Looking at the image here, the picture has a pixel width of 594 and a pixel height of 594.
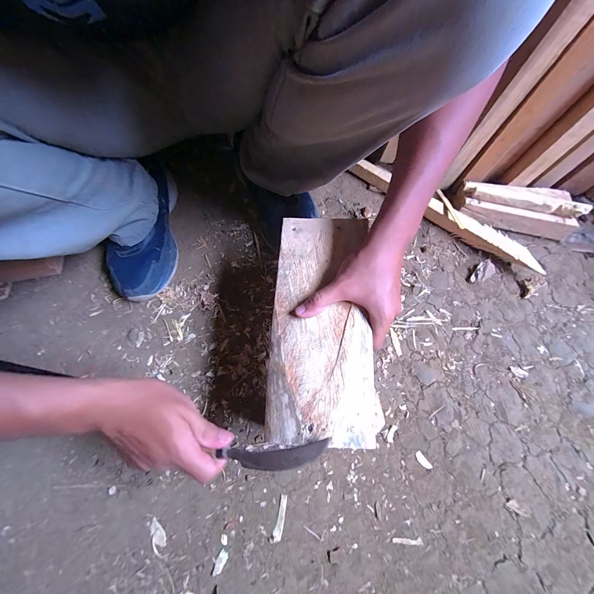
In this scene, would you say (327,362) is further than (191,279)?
No

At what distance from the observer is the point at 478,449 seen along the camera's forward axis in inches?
14.31

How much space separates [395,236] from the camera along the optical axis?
0.286 metres

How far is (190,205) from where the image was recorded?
536mm

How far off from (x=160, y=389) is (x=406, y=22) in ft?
1.088

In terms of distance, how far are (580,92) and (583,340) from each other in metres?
0.382

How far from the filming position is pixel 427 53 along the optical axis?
14.5cm

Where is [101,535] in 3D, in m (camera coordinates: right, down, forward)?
(-0.253, 0.308, 0.335)

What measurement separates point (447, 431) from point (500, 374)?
0.416 ft

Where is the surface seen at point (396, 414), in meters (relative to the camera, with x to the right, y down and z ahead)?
(0.146, 0.173, 0.384)

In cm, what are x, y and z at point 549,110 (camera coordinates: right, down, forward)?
(40.6, -30.0, 41.7)

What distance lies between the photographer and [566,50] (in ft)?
1.151

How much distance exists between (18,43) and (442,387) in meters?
0.584

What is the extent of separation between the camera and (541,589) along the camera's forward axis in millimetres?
310

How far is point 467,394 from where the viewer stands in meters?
0.391

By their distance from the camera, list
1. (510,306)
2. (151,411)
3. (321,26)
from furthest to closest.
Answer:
(510,306) > (151,411) > (321,26)

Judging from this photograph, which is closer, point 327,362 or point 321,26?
point 321,26

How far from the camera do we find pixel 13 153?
8.44 inches

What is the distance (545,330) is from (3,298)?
912 mm

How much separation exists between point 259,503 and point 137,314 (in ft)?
1.137

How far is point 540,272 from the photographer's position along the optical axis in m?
0.455

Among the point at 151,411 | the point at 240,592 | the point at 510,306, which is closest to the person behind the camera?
the point at 151,411

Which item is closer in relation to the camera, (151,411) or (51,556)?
(151,411)
